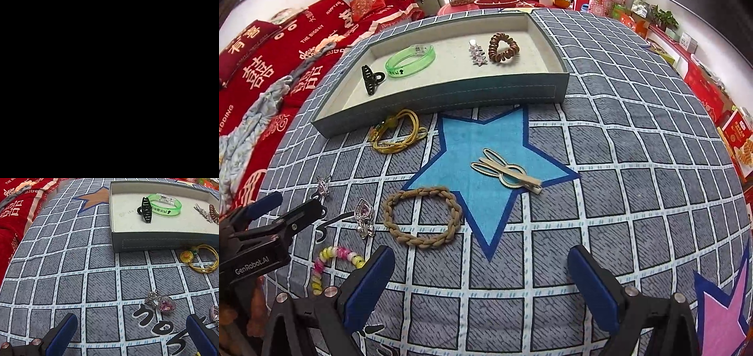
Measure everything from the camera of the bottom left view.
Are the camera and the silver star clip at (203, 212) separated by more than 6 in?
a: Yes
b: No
a: Yes
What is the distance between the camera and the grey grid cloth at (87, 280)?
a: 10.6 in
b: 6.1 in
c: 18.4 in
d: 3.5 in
b: 6.1 in
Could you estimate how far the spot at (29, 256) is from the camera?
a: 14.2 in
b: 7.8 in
b: 7.8 in
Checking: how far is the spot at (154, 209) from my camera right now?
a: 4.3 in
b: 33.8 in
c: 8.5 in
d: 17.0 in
c: 8.5 in
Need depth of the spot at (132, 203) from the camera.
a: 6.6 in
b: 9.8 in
b: 9.8 in
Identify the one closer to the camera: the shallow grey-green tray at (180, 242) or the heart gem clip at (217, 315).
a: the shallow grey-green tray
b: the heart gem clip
b: the heart gem clip
